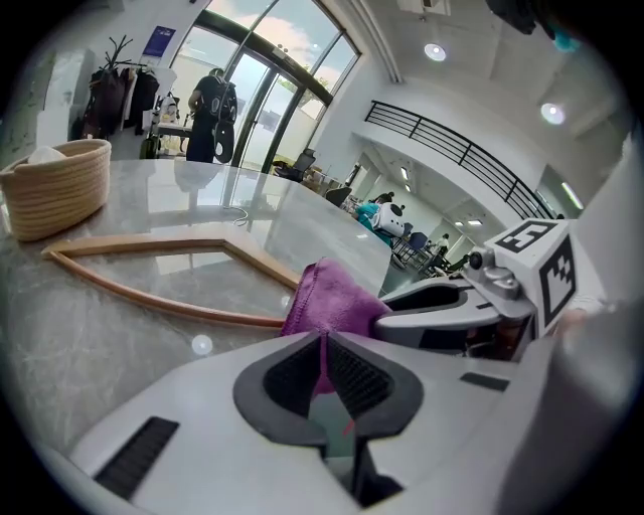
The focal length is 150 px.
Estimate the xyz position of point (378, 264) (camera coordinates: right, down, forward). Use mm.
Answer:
(164, 18, 419)

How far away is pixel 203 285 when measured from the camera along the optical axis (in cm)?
13.2

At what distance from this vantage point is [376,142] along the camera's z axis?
3798 mm

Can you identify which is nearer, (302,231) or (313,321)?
(313,321)

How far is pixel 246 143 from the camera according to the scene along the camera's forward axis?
2638 mm

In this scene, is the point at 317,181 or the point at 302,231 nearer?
the point at 302,231

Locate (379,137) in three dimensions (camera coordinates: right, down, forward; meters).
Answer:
(1.731, -3.588, 3.661)

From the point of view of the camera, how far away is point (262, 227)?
0.272 metres

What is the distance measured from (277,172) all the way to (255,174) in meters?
3.066

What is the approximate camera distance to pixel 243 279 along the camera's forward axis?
0.164 metres

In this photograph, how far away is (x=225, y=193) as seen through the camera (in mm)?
313

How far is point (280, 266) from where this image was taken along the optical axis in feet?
0.655

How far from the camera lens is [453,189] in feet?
11.419

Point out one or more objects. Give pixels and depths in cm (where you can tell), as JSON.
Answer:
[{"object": "bench", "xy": [101, 352]}, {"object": "purple cloth", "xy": [333, 301], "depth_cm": 14.0}, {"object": "loose wooden pole", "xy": [161, 303]}]

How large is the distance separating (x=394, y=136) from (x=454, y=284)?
5.244 m

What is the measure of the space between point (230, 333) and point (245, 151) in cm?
393.0

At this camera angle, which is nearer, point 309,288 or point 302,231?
point 309,288

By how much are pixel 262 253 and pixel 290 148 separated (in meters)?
4.409
